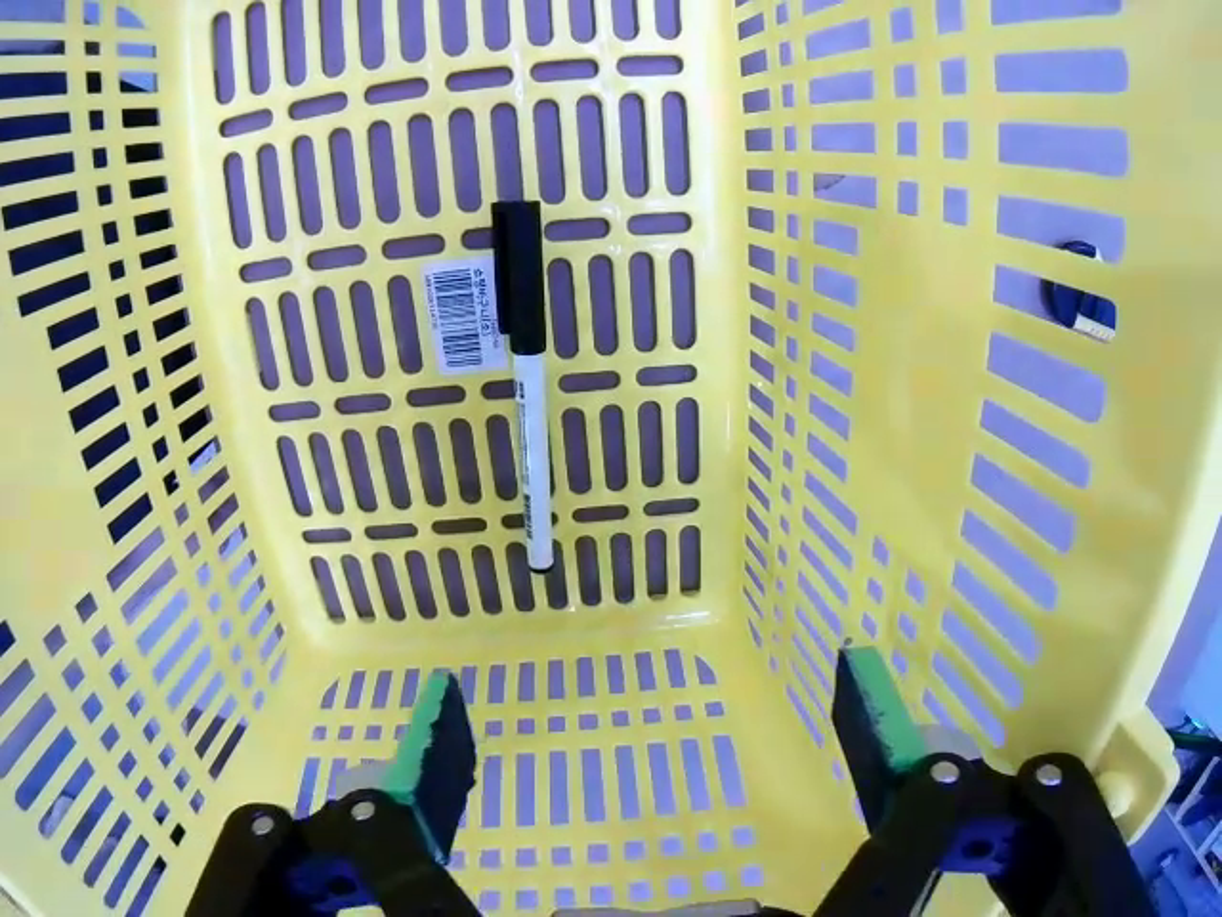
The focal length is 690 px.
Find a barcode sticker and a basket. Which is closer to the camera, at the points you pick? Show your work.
Barcode sticker: at (459, 318), depth: about 22.9 cm
Basket: at (115, 383), depth: about 16.9 cm
Depths: 16.9 < 22.9
Answer: basket
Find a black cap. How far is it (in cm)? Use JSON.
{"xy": [520, 279], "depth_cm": 21.4}
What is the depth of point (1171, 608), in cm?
7.6
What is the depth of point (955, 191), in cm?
10.9
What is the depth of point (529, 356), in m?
0.226
